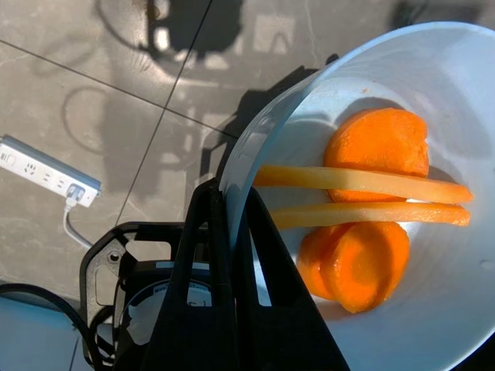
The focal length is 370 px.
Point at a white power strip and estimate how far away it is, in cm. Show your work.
Pixel: (18, 158)
Opposite edges: (40, 185), (53, 158)
Apparent span = √((53 - 40)² + (185 - 158)²) = 30 px
True span ≈ 6.3 cm
Depth = focal length × true span / apparent span = 370 × 6.3 / 30 = 77.7 cm
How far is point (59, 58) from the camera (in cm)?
65.3
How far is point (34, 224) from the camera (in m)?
0.867
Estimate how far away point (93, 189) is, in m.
0.779
